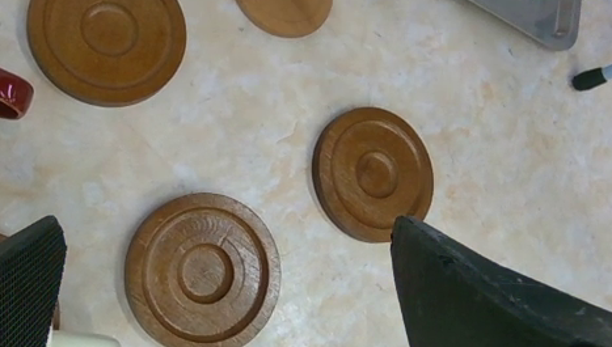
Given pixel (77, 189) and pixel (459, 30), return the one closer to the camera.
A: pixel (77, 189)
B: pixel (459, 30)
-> A: pixel (77, 189)
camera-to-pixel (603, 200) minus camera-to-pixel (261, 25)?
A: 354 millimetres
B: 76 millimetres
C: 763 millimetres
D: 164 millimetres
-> D: 164 millimetres
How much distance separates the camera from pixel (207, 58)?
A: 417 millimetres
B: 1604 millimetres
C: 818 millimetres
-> A: 417 millimetres
